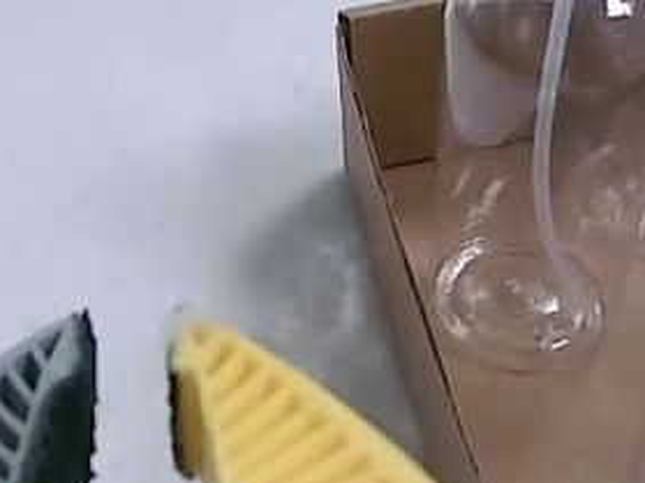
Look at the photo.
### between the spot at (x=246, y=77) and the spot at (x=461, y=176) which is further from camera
The spot at (x=246, y=77)

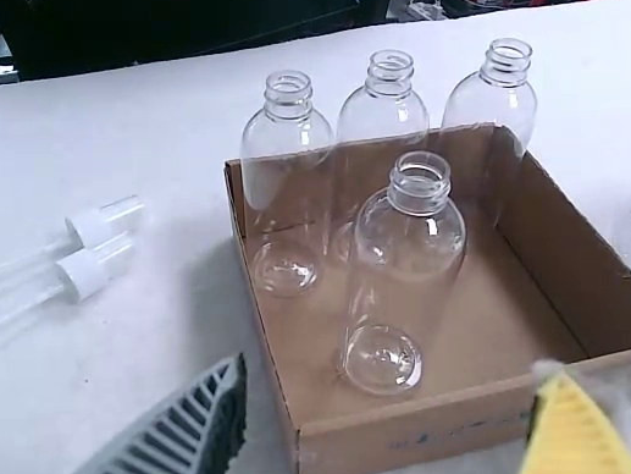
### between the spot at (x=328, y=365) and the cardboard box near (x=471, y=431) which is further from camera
The spot at (x=328, y=365)

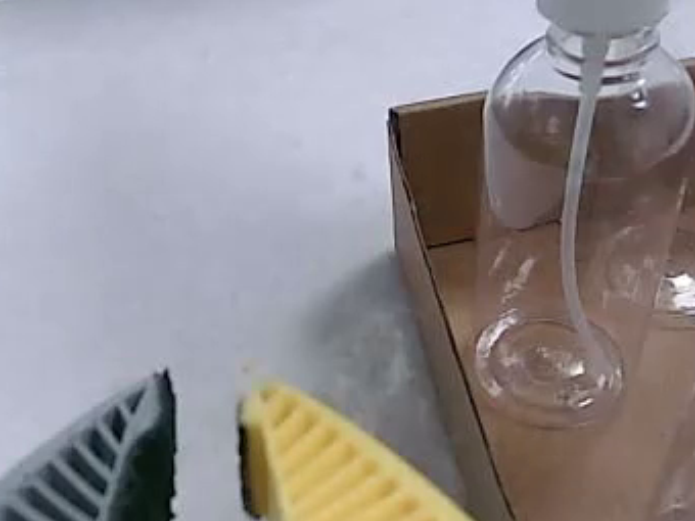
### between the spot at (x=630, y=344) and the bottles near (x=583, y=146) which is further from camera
The spot at (x=630, y=344)

